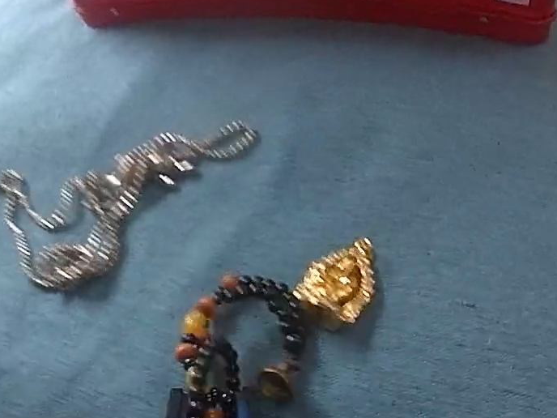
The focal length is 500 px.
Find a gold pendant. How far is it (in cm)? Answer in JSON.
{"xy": [339, 282], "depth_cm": 13.7}
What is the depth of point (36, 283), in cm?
17.2
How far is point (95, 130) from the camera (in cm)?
20.2
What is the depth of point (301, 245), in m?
0.15
